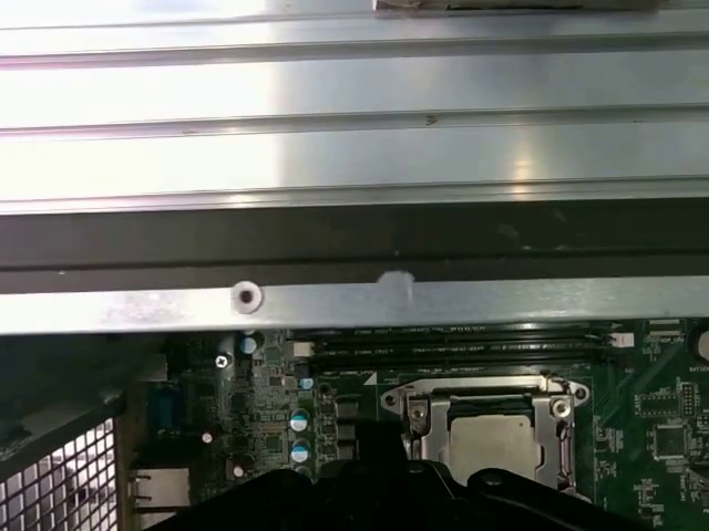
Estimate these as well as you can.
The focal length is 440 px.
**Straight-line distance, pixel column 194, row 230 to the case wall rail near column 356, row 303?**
My estimate is 1.1 inches.

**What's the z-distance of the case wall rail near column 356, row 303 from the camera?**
2.6 inches, roughly.

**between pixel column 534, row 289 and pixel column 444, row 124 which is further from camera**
It would be pixel column 444, row 124.

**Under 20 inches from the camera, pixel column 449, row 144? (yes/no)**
Yes.

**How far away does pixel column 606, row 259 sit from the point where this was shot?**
Depth: 2.6 inches.

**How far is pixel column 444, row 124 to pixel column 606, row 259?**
Somewhere around 7.7 inches.

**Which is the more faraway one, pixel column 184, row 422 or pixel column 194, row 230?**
Pixel column 184, row 422, by depth.

